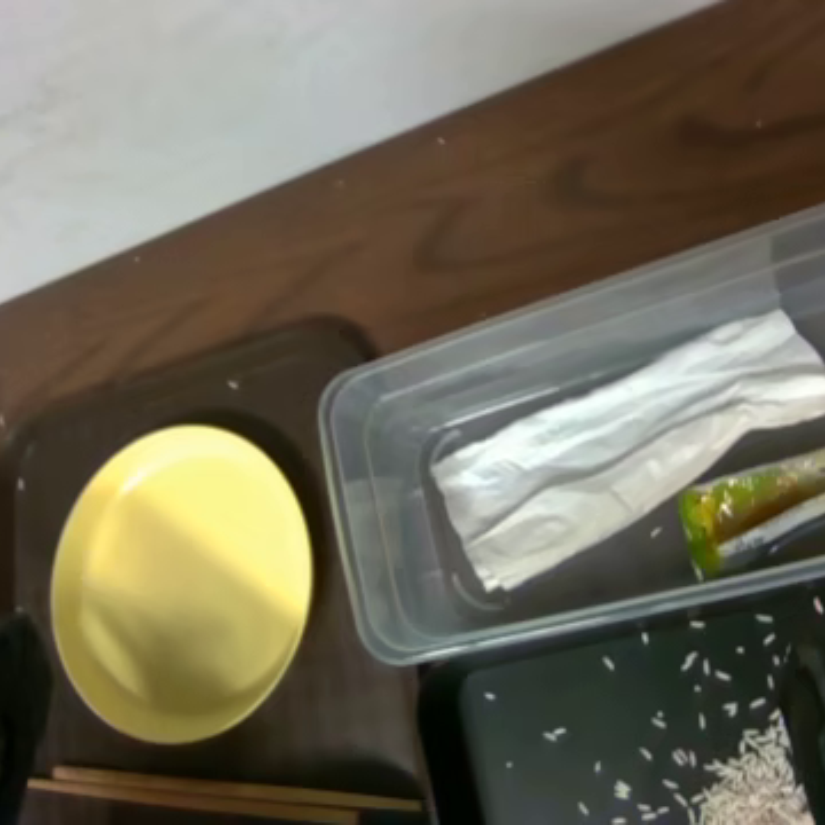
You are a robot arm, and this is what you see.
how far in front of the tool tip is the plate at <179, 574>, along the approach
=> Approximately 0.307 m.
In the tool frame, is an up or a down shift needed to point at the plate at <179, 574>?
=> Down.
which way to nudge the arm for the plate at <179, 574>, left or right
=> Left!
